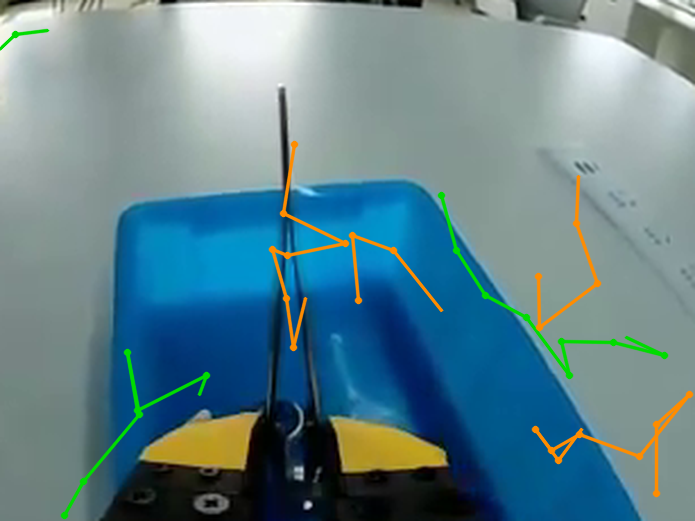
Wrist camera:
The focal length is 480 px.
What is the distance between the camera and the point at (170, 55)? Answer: Maybe 16.5 in.
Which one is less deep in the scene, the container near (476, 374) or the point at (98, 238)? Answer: I'd say the container near (476, 374).
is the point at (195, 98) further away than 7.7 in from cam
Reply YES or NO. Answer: YES.
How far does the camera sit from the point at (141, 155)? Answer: Roughly 11.1 in from the viewpoint.
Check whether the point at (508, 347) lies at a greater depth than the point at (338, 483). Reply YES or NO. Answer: YES.
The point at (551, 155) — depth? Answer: 13.9 in from the camera.
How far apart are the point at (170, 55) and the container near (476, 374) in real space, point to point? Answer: About 16.3 in apart.
